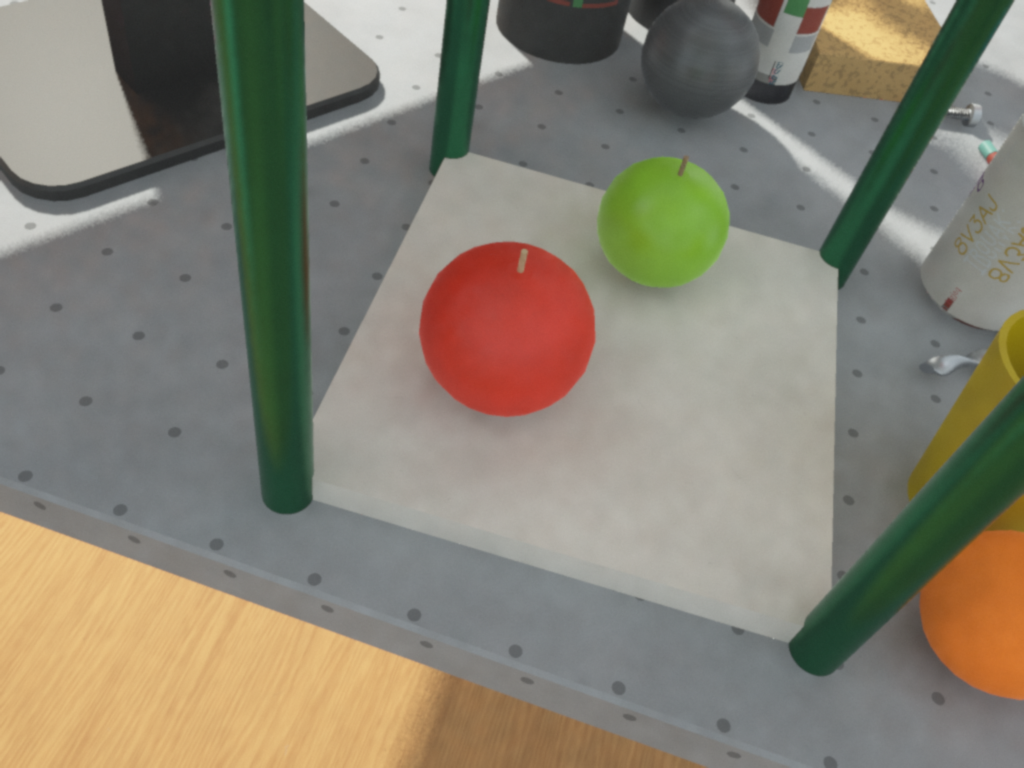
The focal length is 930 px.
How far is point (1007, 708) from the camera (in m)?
0.366
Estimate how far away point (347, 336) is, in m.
0.436
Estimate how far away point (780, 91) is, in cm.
61.5
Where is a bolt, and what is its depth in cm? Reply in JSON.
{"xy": [966, 114], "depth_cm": 63.4}
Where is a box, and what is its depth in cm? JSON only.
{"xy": [870, 48], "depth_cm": 63.1}
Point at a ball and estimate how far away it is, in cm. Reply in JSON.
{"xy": [700, 57], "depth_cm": 54.1}
